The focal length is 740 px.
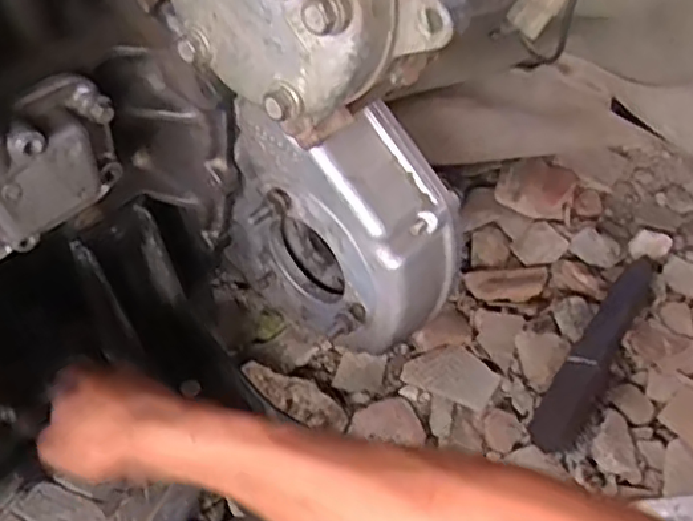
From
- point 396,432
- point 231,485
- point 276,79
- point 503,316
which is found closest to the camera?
point 276,79

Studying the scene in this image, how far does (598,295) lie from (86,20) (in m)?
0.561

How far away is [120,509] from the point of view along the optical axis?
53.9 cm

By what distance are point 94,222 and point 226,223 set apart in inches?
3.52

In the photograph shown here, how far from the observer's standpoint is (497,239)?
0.819 meters

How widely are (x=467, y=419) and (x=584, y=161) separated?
0.341m

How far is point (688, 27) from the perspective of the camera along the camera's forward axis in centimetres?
92.4

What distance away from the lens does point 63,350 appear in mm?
543

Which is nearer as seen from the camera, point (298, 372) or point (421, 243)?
point (421, 243)

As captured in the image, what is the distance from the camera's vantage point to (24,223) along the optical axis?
15.37 inches

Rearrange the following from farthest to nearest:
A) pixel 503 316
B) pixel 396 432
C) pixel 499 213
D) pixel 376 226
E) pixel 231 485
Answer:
pixel 499 213
pixel 503 316
pixel 396 432
pixel 376 226
pixel 231 485

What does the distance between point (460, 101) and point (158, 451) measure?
0.595 m

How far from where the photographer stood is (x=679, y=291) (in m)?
0.749

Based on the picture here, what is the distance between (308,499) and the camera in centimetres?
34.4

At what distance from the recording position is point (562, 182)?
2.781 ft

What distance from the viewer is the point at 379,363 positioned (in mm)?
750

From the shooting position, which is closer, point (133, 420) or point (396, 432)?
point (133, 420)

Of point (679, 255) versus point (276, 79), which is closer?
point (276, 79)

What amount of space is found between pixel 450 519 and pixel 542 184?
1.941 feet

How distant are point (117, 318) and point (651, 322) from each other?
20.12 inches

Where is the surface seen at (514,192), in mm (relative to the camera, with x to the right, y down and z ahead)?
(189, -77, 832)

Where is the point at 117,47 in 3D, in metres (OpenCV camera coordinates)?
(-0.126, -0.117, 0.405)

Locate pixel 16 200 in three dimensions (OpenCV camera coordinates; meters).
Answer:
(-0.168, -0.031, 0.375)
